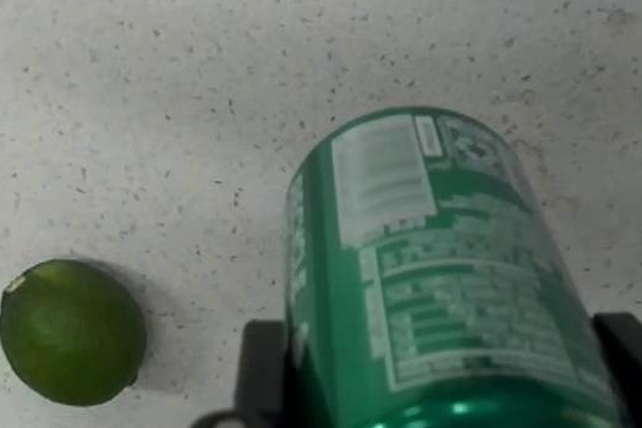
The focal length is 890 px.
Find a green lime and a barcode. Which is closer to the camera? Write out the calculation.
Green lime: at (73, 330), depth ≈ 36.5 cm
Barcode: at (378, 162), depth ≈ 17.3 cm
Comparison: 17.3 < 36.5
Closer to the camera: barcode
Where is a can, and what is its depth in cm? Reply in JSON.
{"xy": [459, 404], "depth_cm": 12.3}
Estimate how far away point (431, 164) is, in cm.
16.8
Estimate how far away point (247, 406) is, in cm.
13.5
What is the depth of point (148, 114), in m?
0.363
